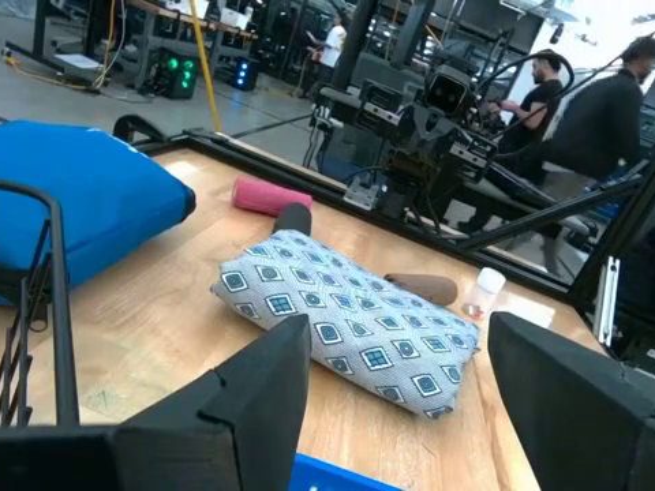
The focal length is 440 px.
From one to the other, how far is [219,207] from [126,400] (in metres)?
0.351

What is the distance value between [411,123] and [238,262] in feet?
1.009

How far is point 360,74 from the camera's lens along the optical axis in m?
1.223

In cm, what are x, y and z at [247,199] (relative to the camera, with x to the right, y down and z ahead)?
(-10.7, -6.2, 61.0)

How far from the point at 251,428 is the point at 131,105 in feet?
15.372

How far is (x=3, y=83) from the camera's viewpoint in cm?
349.3

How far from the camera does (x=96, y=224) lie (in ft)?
1.124

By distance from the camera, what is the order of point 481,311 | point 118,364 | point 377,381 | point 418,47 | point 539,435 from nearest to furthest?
point 539,435
point 118,364
point 377,381
point 481,311
point 418,47

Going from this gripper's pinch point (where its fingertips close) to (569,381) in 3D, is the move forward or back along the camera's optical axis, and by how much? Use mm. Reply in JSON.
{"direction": "back", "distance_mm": 39}

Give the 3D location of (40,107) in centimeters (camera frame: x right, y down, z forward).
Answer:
(-207.7, -100.5, 334.5)

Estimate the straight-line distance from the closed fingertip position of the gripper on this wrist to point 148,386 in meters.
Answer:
0.244

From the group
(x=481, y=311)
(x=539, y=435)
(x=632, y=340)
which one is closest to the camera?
(x=539, y=435)

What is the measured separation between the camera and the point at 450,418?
36.8 cm

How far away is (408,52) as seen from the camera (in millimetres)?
1082

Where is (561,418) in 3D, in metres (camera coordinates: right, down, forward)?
(0.040, 0.030, 0.072)

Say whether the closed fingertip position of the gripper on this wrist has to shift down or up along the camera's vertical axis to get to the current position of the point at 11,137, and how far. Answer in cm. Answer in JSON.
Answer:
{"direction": "up", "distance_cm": 10.5}

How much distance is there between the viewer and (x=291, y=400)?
0.282 feet

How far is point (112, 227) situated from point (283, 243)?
0.145m

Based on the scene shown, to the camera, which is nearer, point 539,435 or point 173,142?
point 539,435

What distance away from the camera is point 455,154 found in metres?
0.565

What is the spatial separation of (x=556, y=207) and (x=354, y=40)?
730mm

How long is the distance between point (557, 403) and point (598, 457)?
12mm

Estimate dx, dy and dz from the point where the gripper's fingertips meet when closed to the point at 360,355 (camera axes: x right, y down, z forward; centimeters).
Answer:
(0.9, 6.8, 24.3)

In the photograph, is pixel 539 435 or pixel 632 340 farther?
pixel 632 340

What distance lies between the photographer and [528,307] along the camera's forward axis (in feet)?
2.185

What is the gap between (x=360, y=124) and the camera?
1.953 ft
